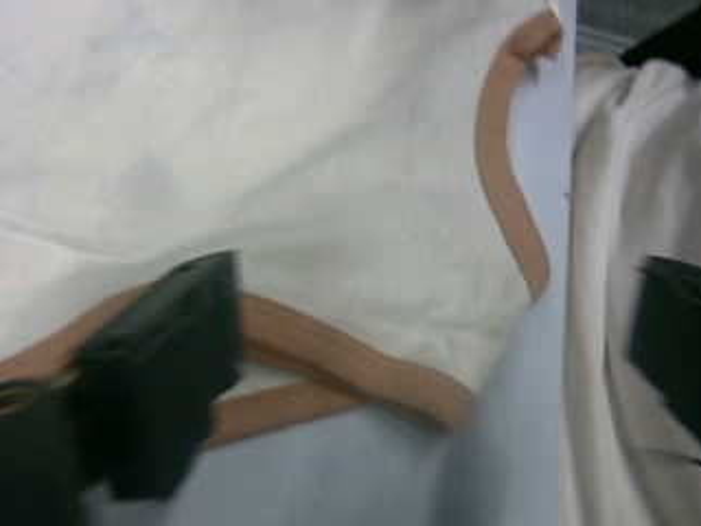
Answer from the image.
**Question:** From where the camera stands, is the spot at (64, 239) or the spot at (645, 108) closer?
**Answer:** the spot at (64, 239)

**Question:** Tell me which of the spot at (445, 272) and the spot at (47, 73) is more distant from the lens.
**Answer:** the spot at (47, 73)

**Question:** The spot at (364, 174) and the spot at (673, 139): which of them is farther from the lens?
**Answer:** the spot at (673, 139)

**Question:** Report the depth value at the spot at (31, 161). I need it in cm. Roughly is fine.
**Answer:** 16 centimetres

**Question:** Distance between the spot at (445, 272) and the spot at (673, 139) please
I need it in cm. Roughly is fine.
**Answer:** 14 centimetres

